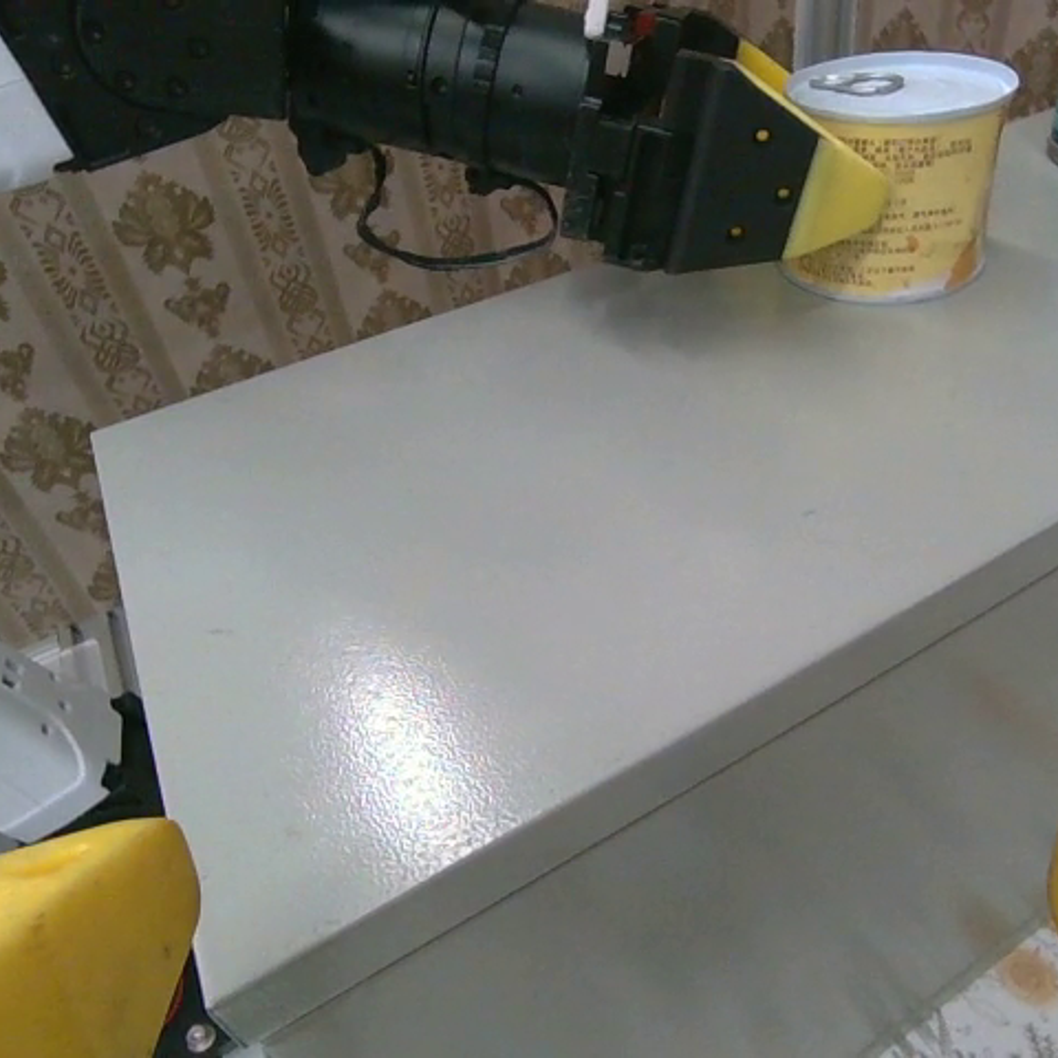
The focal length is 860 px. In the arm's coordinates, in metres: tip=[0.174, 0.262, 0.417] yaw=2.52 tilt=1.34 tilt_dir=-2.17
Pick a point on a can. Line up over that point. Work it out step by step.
Can: pixel (918, 111)
Going straight down, the gripper lands at: (657, 1051)
Error right in the picture ≈ 0.095 m
Error up in the picture ≈ 0.229 m
Picture right, in the arm's axes = (cos(yaw), sin(yaw)) = (cos(2.52), sin(2.52)) = (-0.813, 0.582)
Picture up, in the arm's axes = (-sin(yaw), cos(yaw)) = (-0.582, -0.813)
Move = error right × picture right + error up × picture up = 0.095 × (-0.813, 0.582) + 0.229 × (-0.582, -0.813) = (-0.211, -0.131) m
Target = tip + move = (0.174, 0.262) + (-0.211, -0.131) = (-0.037, 0.131) m
Length of the move = √((-0.211)² + (-0.131)²) = 0.248 m
Lined up before the move (within 0.02 m)? 0.248 ≥ 0.02, so no
